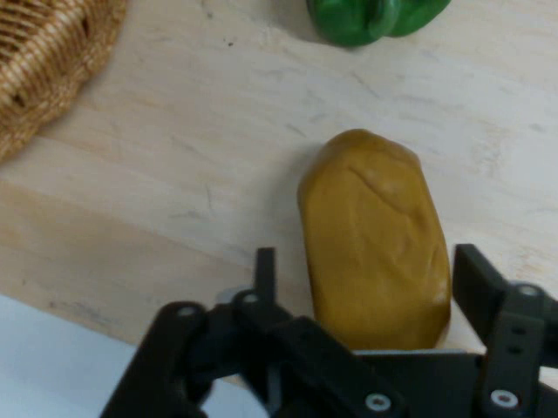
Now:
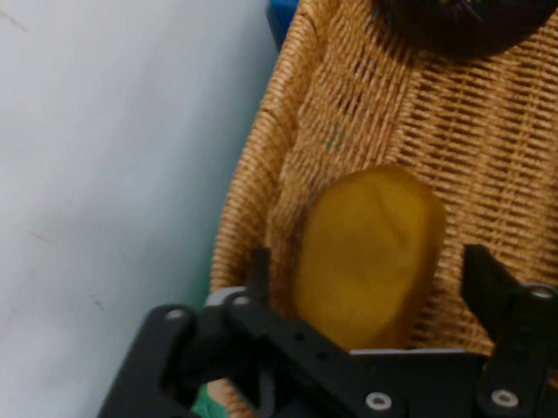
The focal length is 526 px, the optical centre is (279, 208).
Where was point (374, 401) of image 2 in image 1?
on the gripper
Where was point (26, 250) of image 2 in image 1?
out of view
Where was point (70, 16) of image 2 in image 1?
out of view
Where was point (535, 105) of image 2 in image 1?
out of view
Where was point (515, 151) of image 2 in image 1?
out of view
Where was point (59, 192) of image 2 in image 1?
out of view
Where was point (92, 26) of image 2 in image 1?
out of view
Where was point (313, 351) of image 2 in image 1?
on the gripper
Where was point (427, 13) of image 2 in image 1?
out of view
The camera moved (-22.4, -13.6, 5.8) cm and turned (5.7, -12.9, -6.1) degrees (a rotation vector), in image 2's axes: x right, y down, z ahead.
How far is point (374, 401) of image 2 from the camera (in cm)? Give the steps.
In image 1: it moves with the camera, so can't triangulate
Depth ≈ 9.6 cm
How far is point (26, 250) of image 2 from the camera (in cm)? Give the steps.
In image 1: out of view, so can't triangulate
Depth ≈ 28.9 cm
